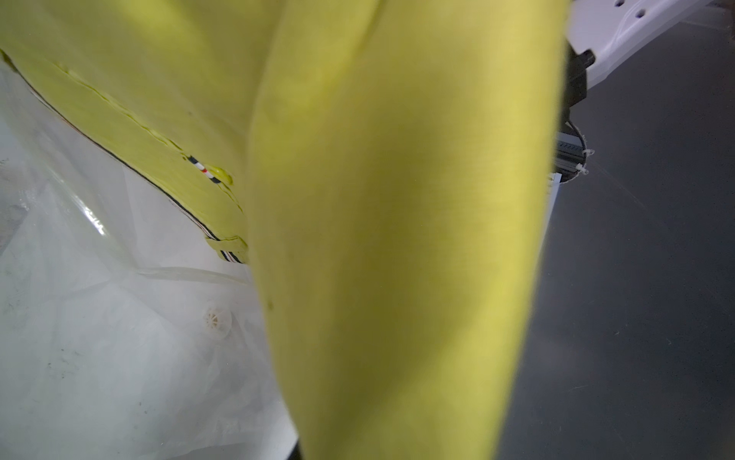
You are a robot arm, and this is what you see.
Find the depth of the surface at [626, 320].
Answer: I'd say 12.3 inches.
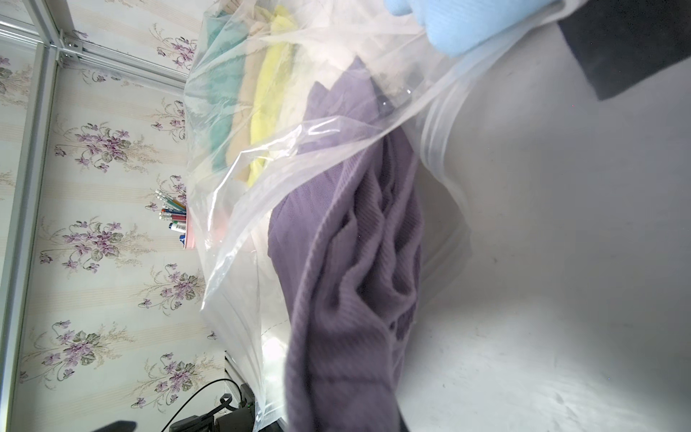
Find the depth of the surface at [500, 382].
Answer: I'd say 5.2 inches.
